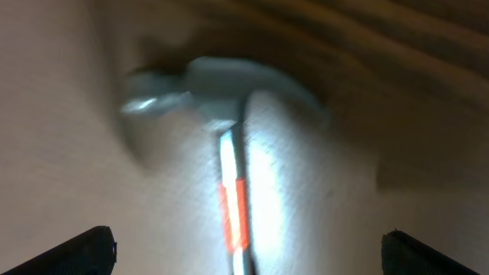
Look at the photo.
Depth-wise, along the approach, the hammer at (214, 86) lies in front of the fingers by 27 mm.
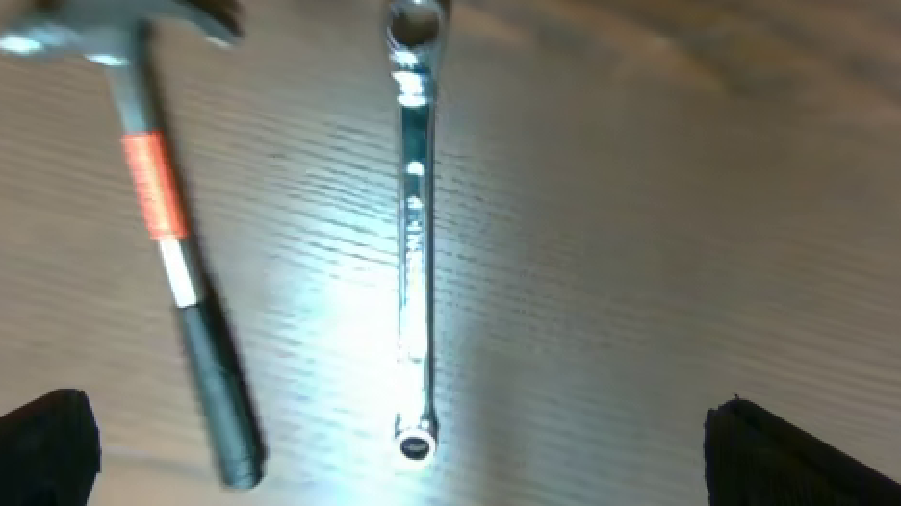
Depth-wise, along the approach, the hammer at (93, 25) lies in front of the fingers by 123 mm.
